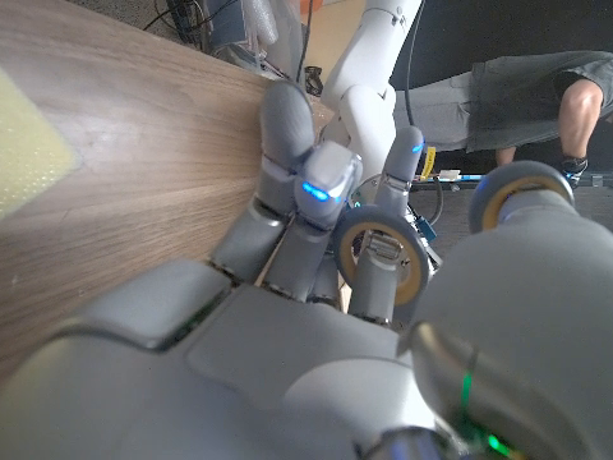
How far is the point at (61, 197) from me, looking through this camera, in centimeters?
I'd say 19 cm.

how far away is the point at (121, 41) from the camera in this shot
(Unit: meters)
Depth: 0.22 m.

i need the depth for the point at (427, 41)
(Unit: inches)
Estimated at 68 in.

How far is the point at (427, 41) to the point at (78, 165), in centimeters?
It comes to 206 cm.

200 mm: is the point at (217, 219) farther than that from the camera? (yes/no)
yes

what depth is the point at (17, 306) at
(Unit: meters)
0.17 m.

